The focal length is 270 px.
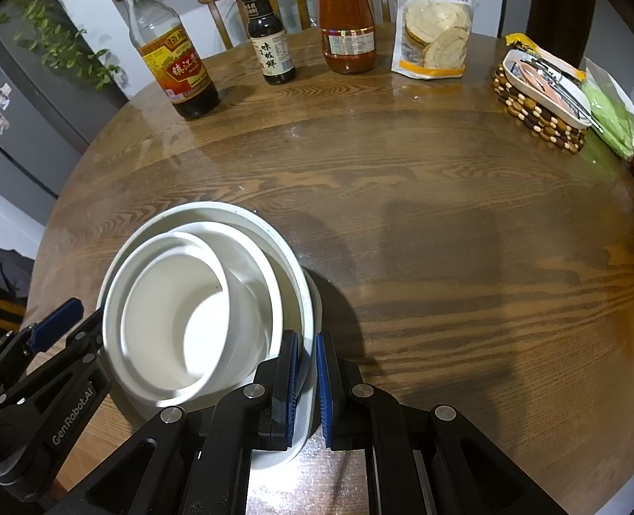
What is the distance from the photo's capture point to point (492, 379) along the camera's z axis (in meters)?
0.143

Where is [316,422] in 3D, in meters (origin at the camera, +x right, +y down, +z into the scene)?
(0.001, 0.107, 0.150)

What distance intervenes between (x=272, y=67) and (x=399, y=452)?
375mm

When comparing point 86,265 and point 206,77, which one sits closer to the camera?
point 86,265

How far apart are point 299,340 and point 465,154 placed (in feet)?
0.758

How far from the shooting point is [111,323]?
0.364ft

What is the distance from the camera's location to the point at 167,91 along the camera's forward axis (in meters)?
0.252

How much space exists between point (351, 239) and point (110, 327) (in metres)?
0.171

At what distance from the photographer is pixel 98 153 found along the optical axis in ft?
1.136

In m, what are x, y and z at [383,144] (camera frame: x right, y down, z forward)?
(0.064, -0.108, 0.235)

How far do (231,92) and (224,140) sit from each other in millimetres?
116

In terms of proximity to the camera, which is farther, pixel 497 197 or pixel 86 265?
pixel 86 265

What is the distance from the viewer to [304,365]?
0.106 metres

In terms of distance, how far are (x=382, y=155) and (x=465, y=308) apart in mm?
149

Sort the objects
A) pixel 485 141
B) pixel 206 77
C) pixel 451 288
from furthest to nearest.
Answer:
pixel 206 77
pixel 485 141
pixel 451 288

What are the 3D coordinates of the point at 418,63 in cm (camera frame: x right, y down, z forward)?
(12.8, -24.0, 25.1)

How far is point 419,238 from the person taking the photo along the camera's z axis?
0.193 meters

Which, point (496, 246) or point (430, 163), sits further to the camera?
point (430, 163)

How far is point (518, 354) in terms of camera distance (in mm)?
145

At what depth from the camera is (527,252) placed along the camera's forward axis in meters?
0.174

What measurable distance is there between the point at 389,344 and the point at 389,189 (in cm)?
12.3

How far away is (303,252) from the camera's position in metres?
0.201

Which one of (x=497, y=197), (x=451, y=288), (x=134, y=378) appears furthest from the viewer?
(x=497, y=197)
